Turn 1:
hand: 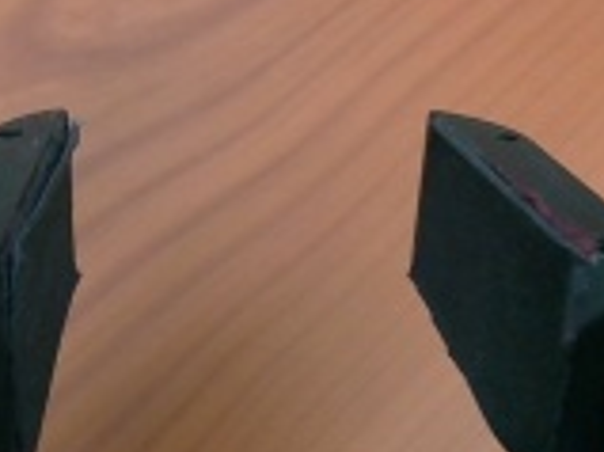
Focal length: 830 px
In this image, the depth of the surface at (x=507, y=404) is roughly 9.1 cm.
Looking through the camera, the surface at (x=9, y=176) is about 8.3 cm away.
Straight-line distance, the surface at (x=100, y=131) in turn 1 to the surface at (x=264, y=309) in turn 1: 4.8 cm.
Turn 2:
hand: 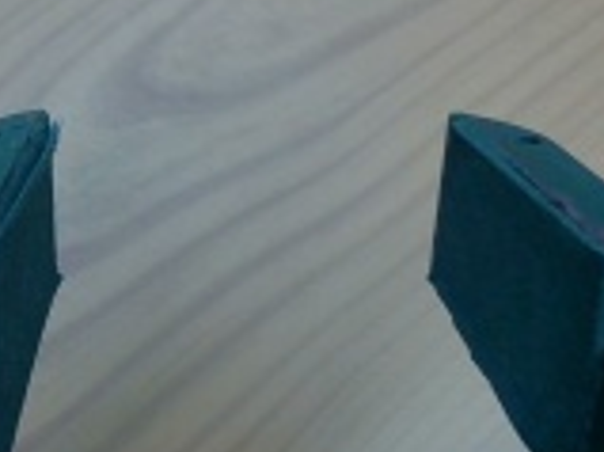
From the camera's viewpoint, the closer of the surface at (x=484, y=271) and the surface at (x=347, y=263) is the surface at (x=484, y=271).
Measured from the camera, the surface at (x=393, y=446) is 17.6 cm away.
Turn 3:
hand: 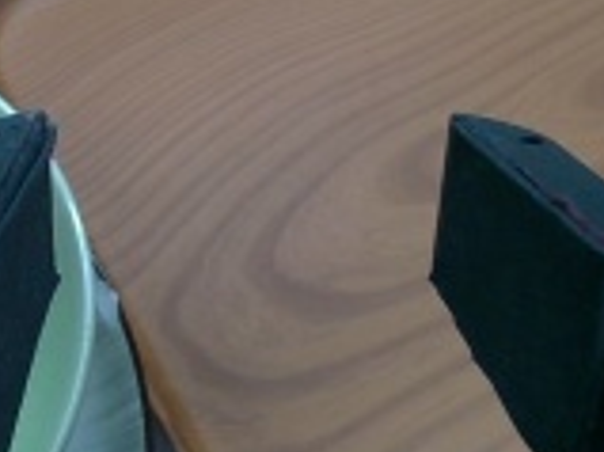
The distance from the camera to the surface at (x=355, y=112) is 24.9 cm.
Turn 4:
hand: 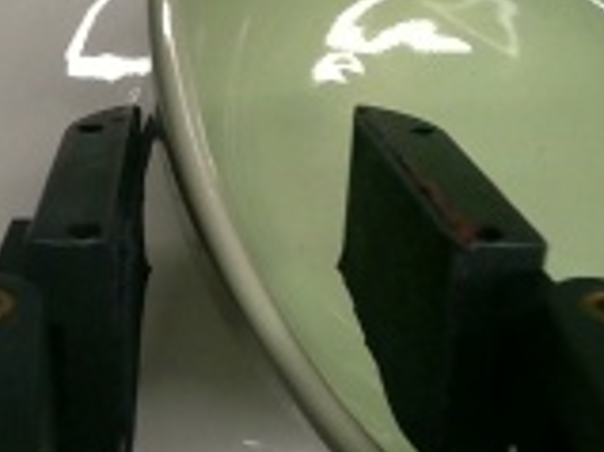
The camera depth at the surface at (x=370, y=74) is 13.8 cm.
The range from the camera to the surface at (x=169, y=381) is 13.0 cm.
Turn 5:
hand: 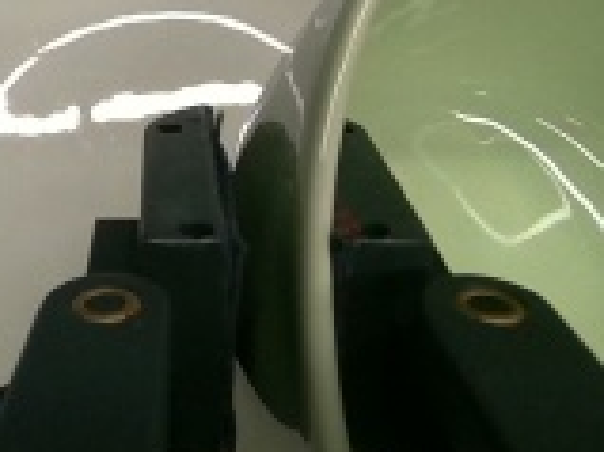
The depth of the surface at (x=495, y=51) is 15.8 cm.
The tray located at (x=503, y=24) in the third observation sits 27.6 cm from the camera.
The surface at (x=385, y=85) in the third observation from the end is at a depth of 25.5 cm.
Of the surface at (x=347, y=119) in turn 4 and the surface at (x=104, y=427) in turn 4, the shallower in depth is the surface at (x=104, y=427) in turn 4.
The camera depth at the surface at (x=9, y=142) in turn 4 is 12.5 cm.
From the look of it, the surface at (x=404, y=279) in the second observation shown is 18.7 cm from the camera.
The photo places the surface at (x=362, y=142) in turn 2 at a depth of 19.6 cm.
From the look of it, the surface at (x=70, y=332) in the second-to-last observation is 7.0 cm from the camera.
